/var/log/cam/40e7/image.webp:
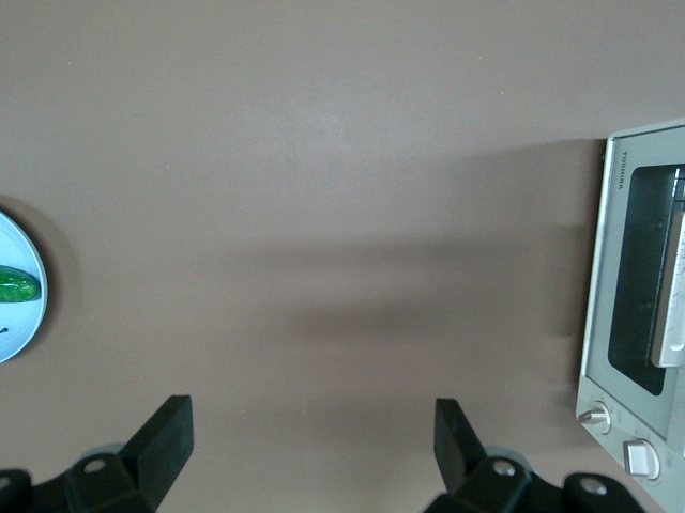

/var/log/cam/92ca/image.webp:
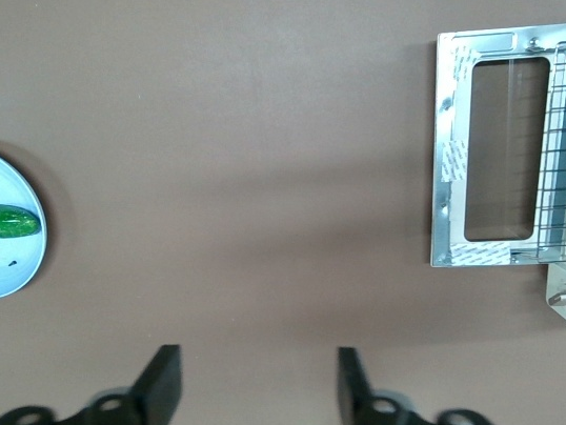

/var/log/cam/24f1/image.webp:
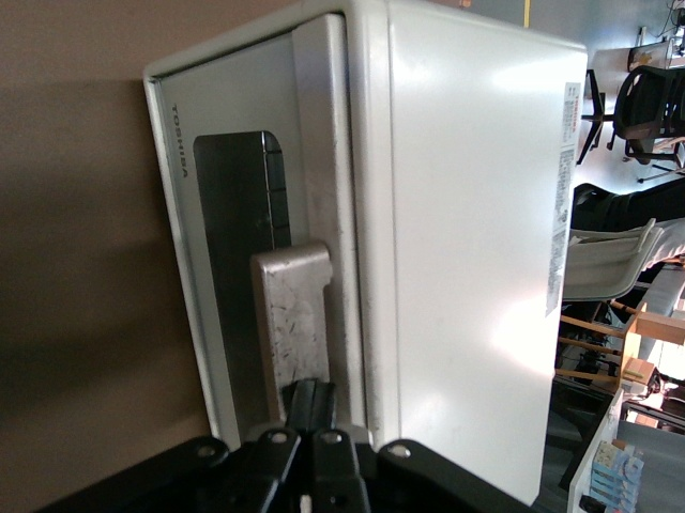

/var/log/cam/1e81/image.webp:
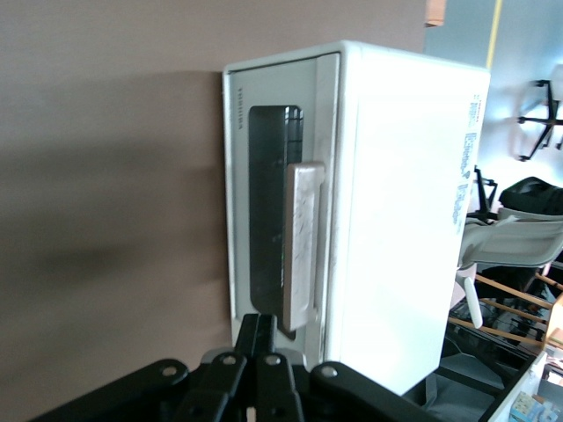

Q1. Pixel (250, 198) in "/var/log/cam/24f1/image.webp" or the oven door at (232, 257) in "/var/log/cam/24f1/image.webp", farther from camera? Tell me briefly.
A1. I'd go with the oven door at (232, 257) in "/var/log/cam/24f1/image.webp".

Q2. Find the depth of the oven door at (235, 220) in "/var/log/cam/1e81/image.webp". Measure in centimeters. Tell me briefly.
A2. Somewhere near 39.7 cm.

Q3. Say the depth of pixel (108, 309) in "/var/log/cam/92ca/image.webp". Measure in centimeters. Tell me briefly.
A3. That's 61.2 cm.

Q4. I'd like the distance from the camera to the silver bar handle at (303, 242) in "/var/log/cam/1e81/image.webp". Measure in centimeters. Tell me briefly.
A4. Approximately 25.9 cm.

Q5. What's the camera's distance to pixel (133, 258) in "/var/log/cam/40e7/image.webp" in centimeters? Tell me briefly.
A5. Its depth is about 52.8 cm.

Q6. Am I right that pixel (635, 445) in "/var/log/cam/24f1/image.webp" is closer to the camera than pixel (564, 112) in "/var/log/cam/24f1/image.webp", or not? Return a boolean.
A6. False

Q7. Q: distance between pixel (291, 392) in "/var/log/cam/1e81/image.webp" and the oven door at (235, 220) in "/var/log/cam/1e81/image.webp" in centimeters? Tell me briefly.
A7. My estimate is 31.9 cm.

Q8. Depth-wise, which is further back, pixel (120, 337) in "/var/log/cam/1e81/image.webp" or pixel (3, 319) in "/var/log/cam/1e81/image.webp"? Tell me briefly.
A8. The more distant is pixel (120, 337) in "/var/log/cam/1e81/image.webp".

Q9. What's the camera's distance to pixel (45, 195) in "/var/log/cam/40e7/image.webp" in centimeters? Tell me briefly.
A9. Somewhere near 51.5 cm.

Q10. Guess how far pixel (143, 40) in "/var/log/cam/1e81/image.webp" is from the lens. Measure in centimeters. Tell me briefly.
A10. I'd estimate 32.9 cm.

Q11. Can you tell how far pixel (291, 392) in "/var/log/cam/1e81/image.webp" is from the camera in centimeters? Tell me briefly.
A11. Pixel (291, 392) in "/var/log/cam/1e81/image.webp" sits about 8.6 cm away.

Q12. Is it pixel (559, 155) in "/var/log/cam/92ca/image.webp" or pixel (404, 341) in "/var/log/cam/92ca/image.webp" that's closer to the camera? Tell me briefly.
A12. Going with pixel (559, 155) in "/var/log/cam/92ca/image.webp".

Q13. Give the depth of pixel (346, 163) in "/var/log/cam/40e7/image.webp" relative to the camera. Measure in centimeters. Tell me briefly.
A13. Close to 51.0 cm.

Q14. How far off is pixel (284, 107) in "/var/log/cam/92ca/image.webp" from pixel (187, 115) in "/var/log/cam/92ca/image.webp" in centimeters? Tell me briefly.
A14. It's about 12.7 cm.

